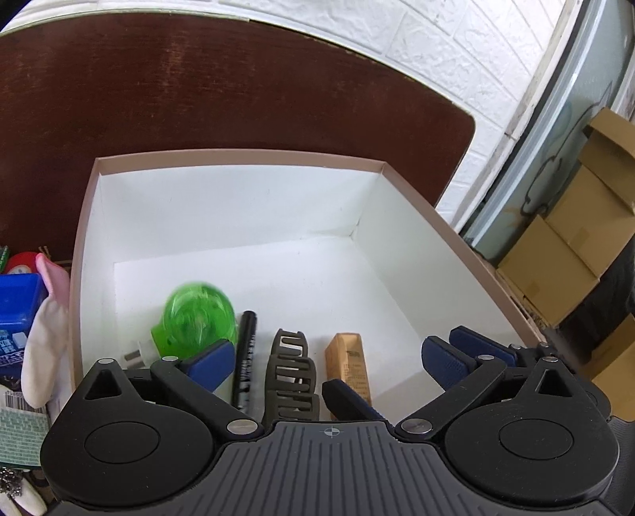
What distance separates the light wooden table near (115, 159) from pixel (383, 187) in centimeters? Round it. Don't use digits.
No light wooden table visible
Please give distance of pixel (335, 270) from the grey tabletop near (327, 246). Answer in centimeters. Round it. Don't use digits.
Grey tabletop not found
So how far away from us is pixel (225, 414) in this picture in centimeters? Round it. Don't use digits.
Seven centimetres
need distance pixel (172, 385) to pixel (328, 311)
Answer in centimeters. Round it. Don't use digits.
Twenty-four centimetres
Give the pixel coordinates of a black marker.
(245, 357)
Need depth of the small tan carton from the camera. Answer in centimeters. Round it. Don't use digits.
Twenty-three centimetres
